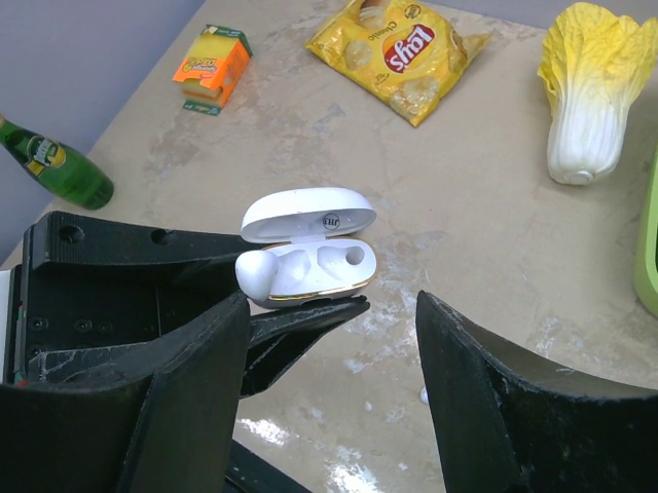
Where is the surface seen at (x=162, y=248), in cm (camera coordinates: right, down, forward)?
(-7.1, -0.2, 16.5)

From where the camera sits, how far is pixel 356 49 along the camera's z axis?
607 millimetres

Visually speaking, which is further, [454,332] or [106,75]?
[106,75]

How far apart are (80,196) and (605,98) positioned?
692 mm

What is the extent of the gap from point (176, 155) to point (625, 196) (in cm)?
62.4

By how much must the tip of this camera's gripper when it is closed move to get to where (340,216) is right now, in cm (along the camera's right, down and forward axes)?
(0.3, -3.2, 0.8)

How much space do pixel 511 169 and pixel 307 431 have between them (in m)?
0.413

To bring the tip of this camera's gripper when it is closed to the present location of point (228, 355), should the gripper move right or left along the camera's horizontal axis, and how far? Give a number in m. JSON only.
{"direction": "left", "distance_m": 0.030}

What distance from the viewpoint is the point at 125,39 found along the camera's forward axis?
0.673 m

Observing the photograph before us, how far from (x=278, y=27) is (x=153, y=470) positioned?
0.749m

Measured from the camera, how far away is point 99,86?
66.5 cm

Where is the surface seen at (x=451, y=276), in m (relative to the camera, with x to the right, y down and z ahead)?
(0.139, 0.029, 0.492)

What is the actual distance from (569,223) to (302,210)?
453 millimetres

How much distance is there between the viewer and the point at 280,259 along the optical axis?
6.16 inches

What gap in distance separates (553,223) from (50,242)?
50.9cm

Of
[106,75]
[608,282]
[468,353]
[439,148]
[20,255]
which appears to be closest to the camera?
[468,353]

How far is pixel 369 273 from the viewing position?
164 millimetres

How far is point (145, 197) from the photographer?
0.609m

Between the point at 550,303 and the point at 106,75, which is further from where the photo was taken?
the point at 106,75

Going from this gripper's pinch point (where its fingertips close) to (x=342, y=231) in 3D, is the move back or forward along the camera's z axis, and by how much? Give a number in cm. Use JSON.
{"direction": "forward", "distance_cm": 1.9}

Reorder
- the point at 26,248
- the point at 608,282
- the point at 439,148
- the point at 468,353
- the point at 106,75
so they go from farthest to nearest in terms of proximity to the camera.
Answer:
the point at 106,75 > the point at 439,148 > the point at 608,282 > the point at 26,248 > the point at 468,353

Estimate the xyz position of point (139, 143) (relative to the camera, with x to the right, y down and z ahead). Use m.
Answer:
(-0.320, -0.177, 0.648)

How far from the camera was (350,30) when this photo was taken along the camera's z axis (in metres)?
0.621

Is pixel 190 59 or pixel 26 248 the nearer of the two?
pixel 26 248

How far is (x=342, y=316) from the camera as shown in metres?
0.172

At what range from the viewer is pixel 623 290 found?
45.4 cm

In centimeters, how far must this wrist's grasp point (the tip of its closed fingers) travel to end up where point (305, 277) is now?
1.5
